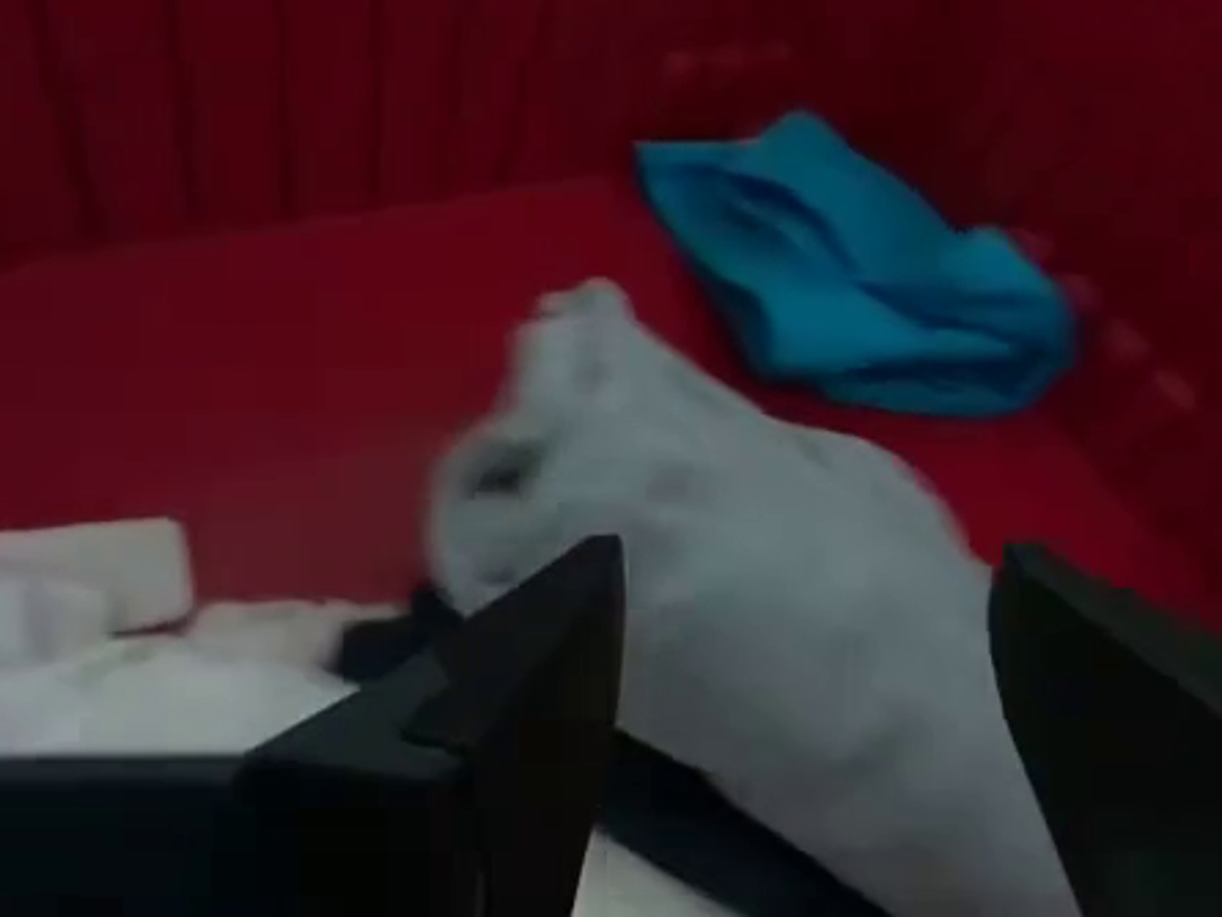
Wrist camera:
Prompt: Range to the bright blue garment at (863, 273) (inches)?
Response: 15.1 inches

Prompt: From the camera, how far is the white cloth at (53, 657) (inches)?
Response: 7.4 inches

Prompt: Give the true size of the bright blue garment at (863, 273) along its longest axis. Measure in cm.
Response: 22.1 centimeters

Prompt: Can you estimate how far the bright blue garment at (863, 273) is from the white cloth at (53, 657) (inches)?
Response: 11.9 inches

